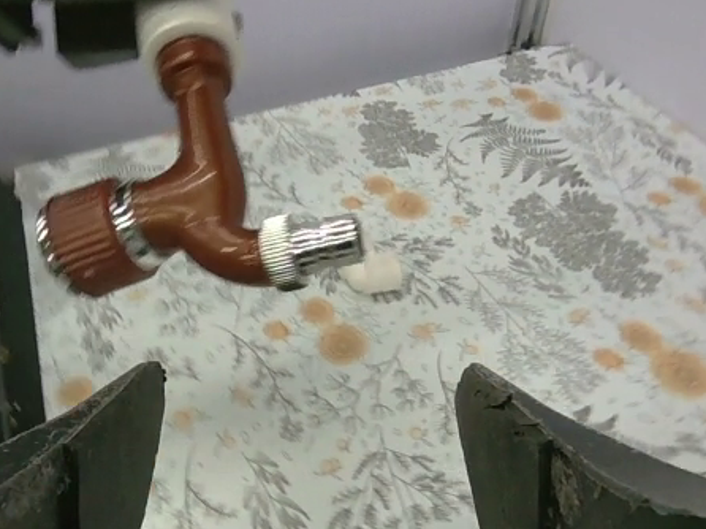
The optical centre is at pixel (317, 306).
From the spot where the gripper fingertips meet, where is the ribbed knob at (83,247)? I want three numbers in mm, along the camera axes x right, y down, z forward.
(-72, -36, 47)
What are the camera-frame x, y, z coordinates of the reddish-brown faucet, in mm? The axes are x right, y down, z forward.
(-66, -24, 197)
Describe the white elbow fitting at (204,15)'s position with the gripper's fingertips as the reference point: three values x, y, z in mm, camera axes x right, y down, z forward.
(-36, -118, 63)
